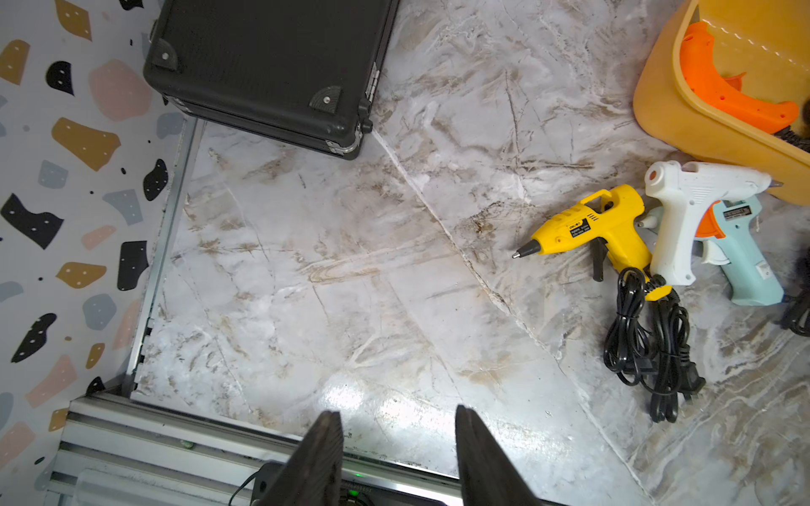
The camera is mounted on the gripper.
<question>If a robot asked for the item further left, in the camera's view, chose wrongly, which did it take, the teal glue gun @ (732,251) or the yellow glue gun @ (580,225)?</question>
<answer>the teal glue gun</answer>
<question>Seen from the camera, which direction should I sweep my arm to get from the yellow glue gun @ (580,225) over to the teal glue gun @ (732,251): right or left?</question>
<answer>right</answer>
